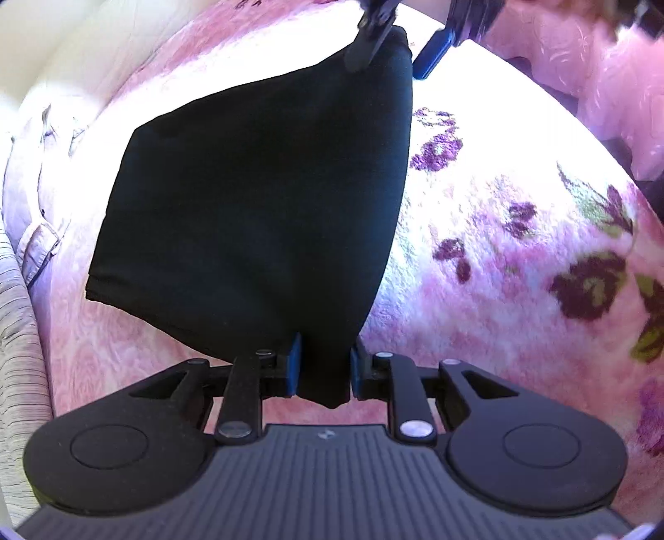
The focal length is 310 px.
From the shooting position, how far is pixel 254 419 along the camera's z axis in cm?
6.3

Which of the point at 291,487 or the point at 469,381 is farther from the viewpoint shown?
the point at 469,381

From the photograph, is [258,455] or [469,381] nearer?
[258,455]

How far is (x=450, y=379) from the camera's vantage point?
80 millimetres

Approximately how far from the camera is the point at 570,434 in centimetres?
4.6

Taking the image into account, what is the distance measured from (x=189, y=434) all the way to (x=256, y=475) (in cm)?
1.9

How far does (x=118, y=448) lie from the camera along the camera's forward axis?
1.75 inches

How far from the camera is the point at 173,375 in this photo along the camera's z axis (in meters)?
0.084

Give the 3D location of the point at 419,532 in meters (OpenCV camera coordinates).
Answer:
(0.013, 0.039, 0.033)

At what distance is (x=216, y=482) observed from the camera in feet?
0.139

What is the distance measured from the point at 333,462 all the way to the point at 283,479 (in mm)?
10

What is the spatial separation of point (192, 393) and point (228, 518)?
0.045 metres

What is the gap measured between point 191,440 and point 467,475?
0.054 m

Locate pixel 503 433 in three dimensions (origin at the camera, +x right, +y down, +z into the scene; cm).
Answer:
(3.6, 3.3, 5.2)

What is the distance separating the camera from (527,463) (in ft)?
0.138

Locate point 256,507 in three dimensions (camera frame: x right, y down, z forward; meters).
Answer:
(-0.012, 0.037, 0.038)

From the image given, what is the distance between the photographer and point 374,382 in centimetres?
9.5

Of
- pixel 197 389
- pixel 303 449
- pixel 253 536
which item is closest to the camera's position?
pixel 253 536

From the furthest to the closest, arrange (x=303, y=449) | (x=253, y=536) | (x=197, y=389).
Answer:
(x=197, y=389) > (x=303, y=449) > (x=253, y=536)

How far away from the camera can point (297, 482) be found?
0.147 ft

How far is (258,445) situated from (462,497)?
4.0cm

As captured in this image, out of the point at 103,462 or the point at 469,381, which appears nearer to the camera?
the point at 103,462
